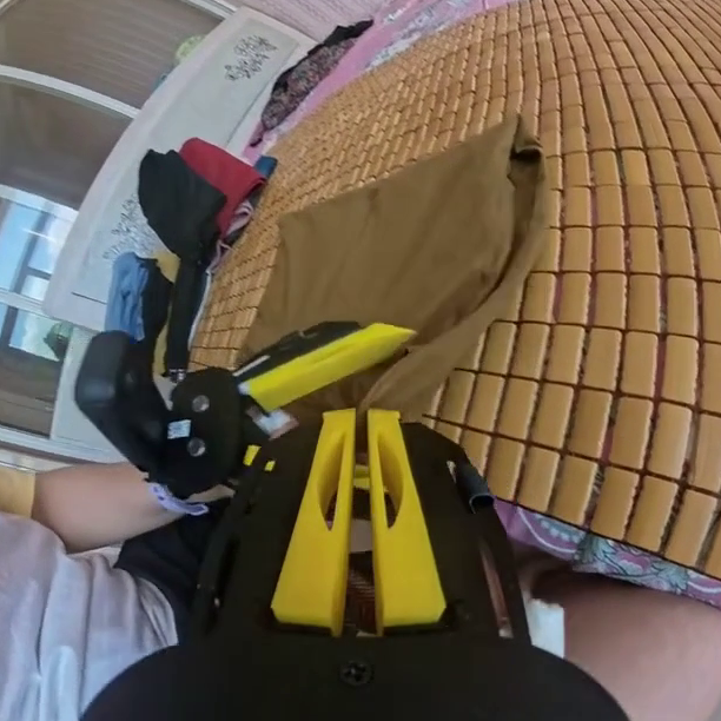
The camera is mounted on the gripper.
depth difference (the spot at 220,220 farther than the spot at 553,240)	53 cm
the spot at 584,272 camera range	18 cm
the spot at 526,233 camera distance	21 cm
